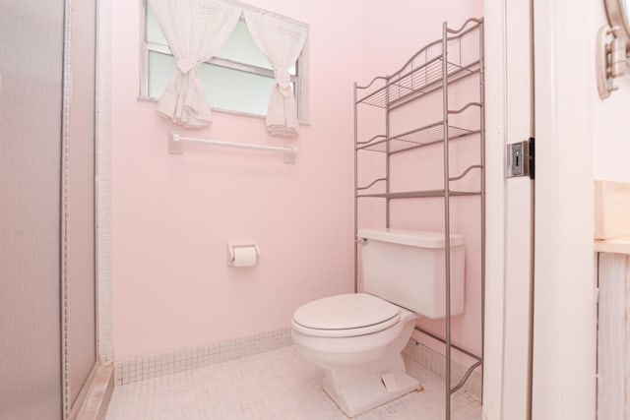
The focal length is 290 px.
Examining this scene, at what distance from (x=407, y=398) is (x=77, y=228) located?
143 centimetres

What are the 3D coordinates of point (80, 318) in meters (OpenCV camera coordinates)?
(-0.82, 0.38, 1.03)

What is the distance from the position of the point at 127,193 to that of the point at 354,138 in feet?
3.92

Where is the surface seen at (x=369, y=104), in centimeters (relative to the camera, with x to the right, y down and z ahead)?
(33, -63, 177)

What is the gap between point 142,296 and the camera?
136 cm

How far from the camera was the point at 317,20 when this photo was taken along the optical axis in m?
1.77

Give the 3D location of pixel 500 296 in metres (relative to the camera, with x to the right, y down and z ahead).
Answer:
(0.36, 0.17, 0.58)

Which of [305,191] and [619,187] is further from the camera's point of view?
[305,191]

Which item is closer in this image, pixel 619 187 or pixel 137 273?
pixel 619 187

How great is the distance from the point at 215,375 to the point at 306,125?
4.57ft

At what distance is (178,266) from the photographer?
1.43 metres

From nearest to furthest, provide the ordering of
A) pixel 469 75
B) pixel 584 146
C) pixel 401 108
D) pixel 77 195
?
pixel 584 146 < pixel 77 195 < pixel 469 75 < pixel 401 108

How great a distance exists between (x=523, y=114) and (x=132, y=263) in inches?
59.7

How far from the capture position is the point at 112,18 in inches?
52.1

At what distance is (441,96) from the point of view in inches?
53.7

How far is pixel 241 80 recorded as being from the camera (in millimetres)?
1669

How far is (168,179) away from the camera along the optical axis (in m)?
1.41

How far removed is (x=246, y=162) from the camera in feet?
5.15

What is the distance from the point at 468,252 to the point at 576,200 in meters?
0.78

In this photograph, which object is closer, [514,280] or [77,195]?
[514,280]

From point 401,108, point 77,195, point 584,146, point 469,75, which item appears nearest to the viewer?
point 584,146

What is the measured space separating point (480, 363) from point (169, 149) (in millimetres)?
1634

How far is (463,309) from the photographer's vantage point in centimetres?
126
